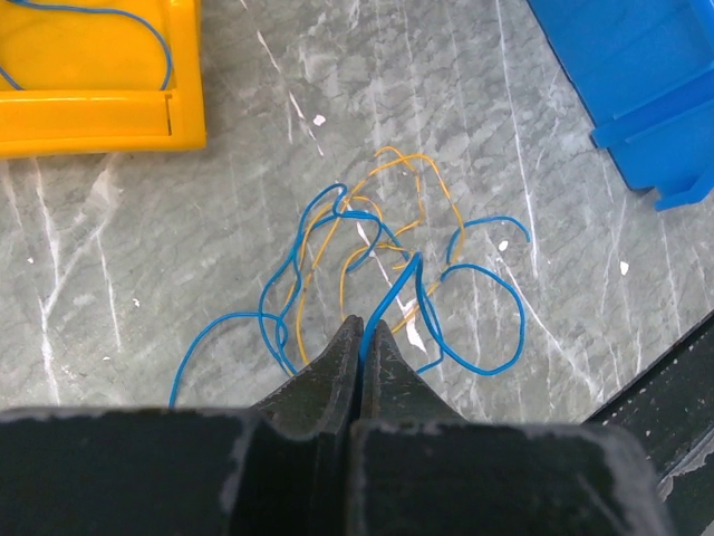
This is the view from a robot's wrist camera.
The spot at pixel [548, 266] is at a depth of 12.8 inches.
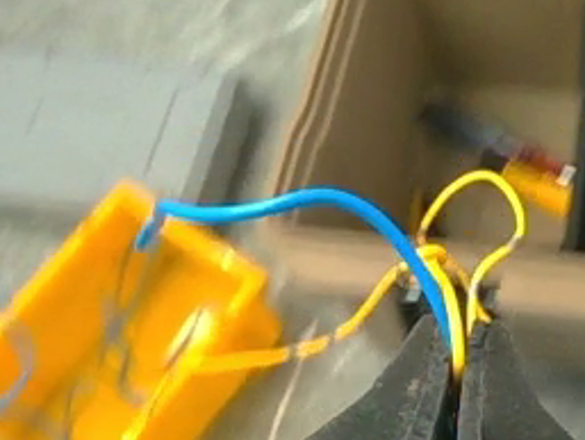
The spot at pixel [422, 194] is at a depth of 25.7 inches.
